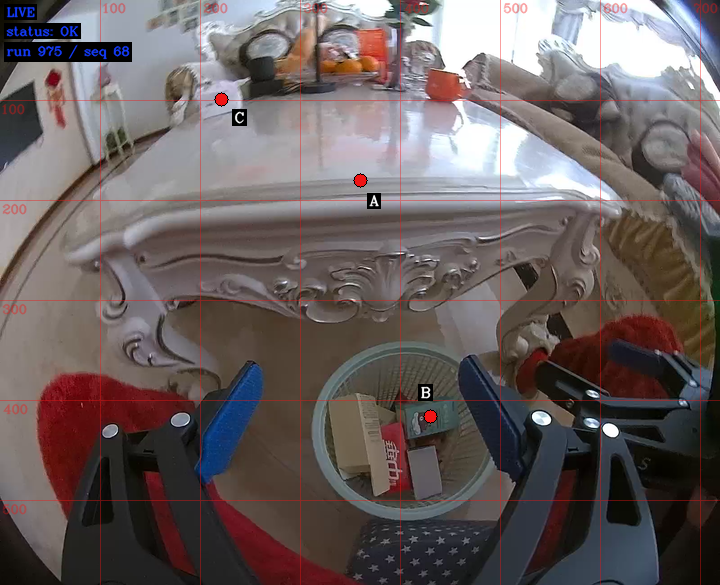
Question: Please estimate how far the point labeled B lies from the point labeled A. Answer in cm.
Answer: 32.4

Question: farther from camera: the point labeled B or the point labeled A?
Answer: point labeled B

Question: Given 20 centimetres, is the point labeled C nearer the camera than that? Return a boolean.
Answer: False

